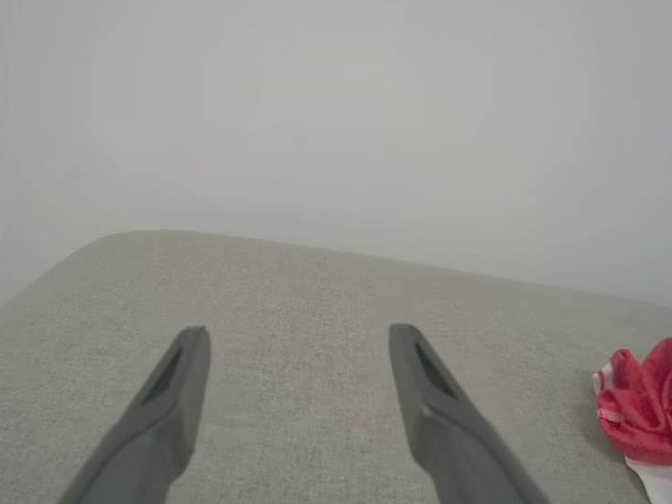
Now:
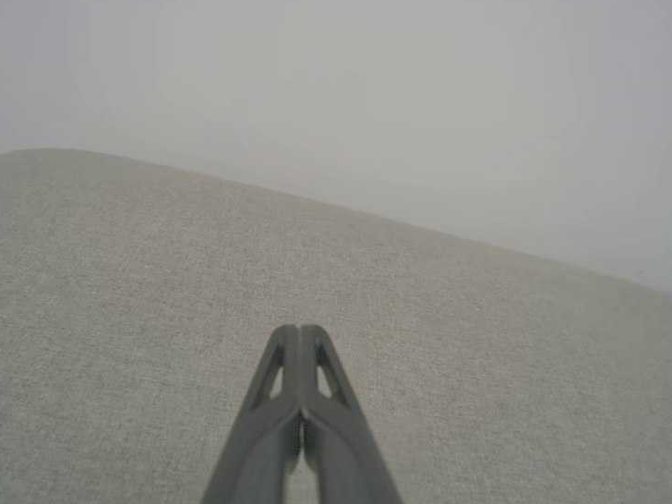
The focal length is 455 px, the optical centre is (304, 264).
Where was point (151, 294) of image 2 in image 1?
[245, 362]
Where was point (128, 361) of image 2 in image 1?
[233, 424]
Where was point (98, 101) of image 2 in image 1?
[174, 179]
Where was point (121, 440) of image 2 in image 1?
[235, 497]
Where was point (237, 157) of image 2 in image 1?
[300, 218]
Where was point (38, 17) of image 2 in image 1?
[121, 113]
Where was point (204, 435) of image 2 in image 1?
[305, 490]
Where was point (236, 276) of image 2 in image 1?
[317, 340]
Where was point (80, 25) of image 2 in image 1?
[157, 117]
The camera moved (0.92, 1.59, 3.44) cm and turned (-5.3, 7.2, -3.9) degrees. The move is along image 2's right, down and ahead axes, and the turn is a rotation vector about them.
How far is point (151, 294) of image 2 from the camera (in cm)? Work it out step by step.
Same point in image 1: (245, 362)
Lens distortion: small
Without the rotation = (245, 362) rotated by (5.3, -7.2, 3.9) degrees = (182, 314)
Disparity in x = 182 - 151 = 31 px
Pixels from centre = 182 - 304 = -122 px
Depth = (focal length * move right - pixels from centre * move ahead) / disparity = (455 * 0.92 - (-122) * 3.44) / 31 = (418.6 - (-419.68)) / 31 = 838.28 / 31 = 27.0 cm
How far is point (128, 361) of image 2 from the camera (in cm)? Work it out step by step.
Same point in image 1: (233, 424)
Lens distortion: small
Without the rotation = (233, 424) rotated by (5.3, -7.2, 3.9) degrees = (166, 375)
Disparity in x = 166 - 128 = 38 px
Pixels from centre = 166 - 304 = -138 px
Depth = (focal length * move right - pixels from centre * move ahead) / disparity = (455 * 0.92 - (-138) * 3.44) / 38 = (418.6 - (-474.72)) / 38 = 893.32 / 38 = 23.5 cm
